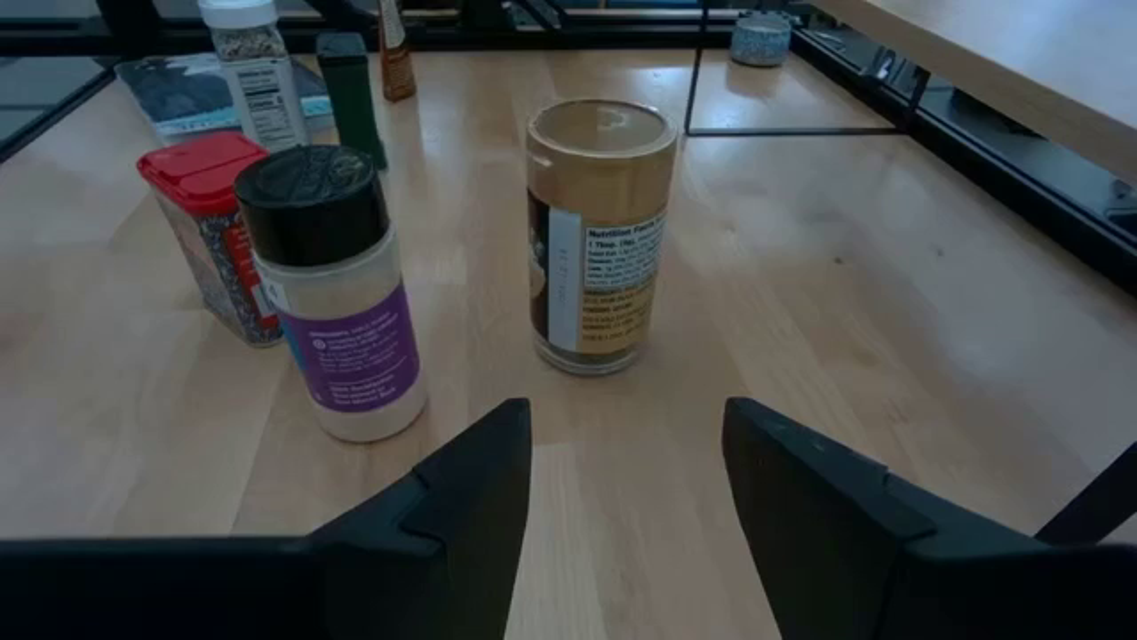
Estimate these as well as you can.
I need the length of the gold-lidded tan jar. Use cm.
approx. 12.1 cm
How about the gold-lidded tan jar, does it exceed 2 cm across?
yes
